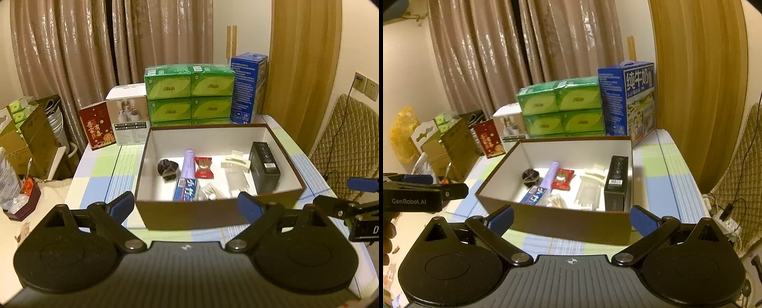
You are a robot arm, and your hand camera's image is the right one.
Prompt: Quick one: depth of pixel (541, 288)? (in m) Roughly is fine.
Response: 0.04

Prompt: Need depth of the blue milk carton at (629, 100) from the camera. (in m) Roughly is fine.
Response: 0.48

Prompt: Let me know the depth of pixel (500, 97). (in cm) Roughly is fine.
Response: 149

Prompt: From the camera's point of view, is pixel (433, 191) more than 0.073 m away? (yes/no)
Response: yes

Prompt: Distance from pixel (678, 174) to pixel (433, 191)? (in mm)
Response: 543

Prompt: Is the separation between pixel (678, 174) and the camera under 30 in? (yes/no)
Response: yes

